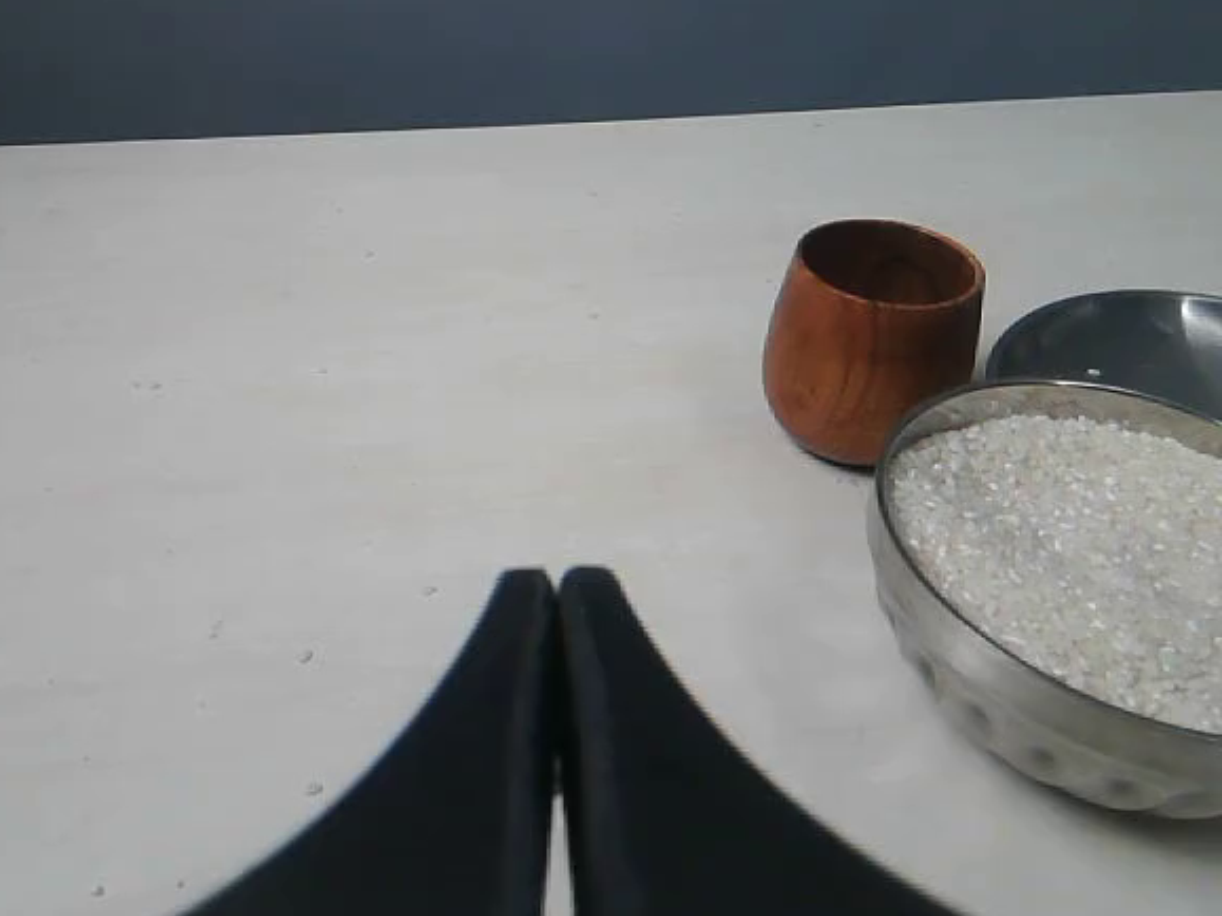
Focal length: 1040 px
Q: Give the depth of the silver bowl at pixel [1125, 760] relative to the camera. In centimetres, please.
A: 24.0 centimetres
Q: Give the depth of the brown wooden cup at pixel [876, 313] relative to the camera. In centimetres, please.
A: 35.2 centimetres
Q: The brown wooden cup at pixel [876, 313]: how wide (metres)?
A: 0.071 metres
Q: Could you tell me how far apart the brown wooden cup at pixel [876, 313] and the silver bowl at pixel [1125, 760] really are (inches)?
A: 6.2 inches
